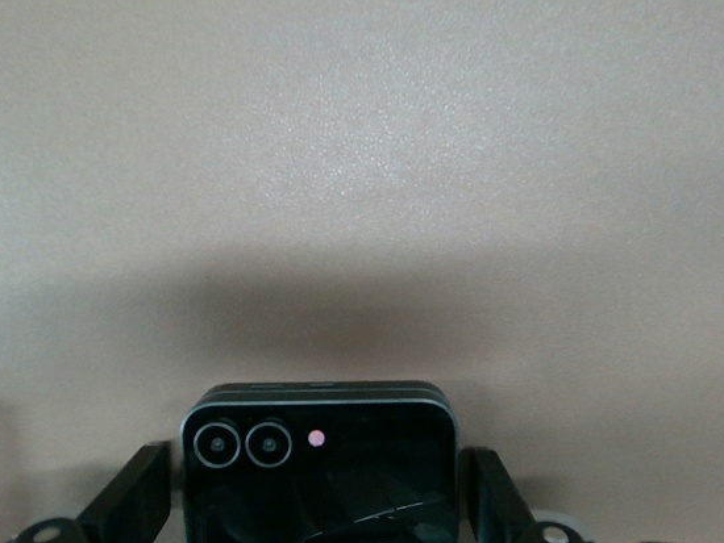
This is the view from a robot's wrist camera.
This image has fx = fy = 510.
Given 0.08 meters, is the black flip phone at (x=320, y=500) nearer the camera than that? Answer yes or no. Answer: No
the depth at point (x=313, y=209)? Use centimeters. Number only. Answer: 13.8
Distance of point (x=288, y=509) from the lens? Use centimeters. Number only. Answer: 13.1
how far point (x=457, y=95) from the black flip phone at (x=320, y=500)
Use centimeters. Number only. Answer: 11.2
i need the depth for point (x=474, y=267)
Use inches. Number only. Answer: 5.5
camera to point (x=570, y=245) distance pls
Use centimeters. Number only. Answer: 14.0
